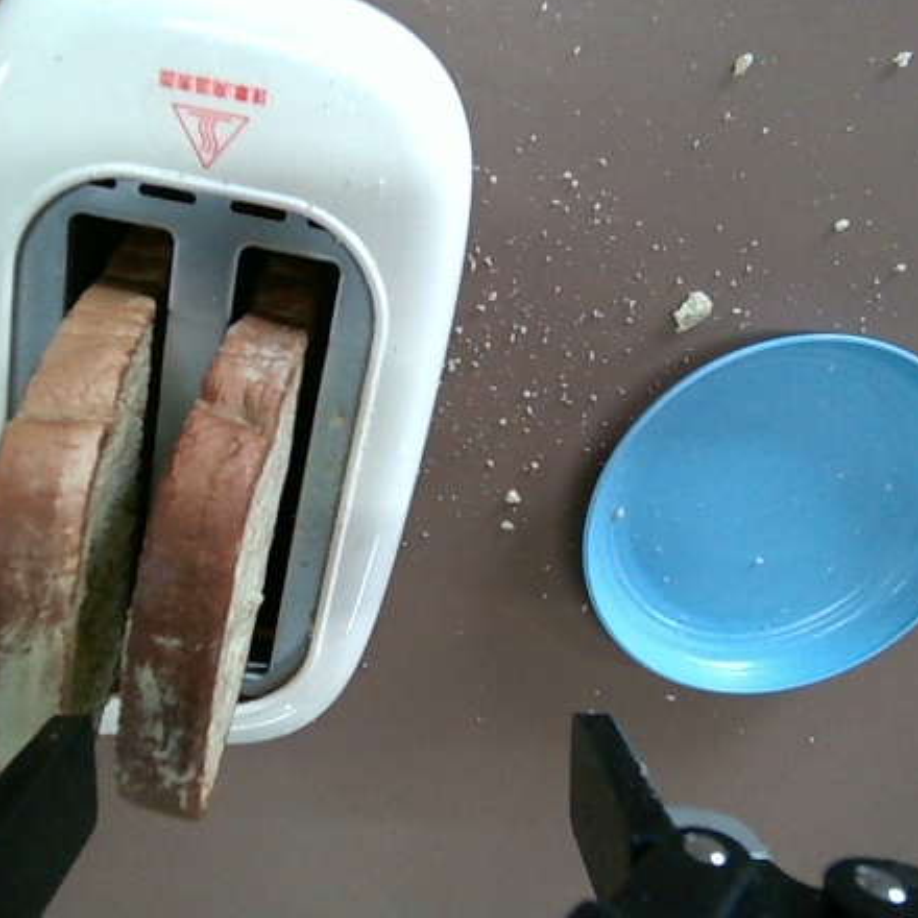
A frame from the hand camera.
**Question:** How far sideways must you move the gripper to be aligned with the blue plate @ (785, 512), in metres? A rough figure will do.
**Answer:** 0.21 to the right

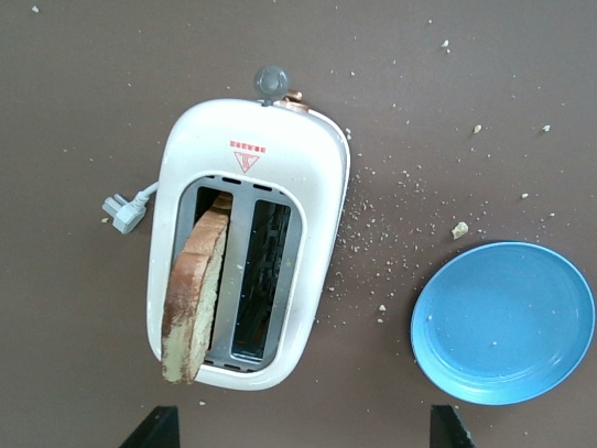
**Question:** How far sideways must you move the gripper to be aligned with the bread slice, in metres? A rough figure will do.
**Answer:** 0.07 to the left

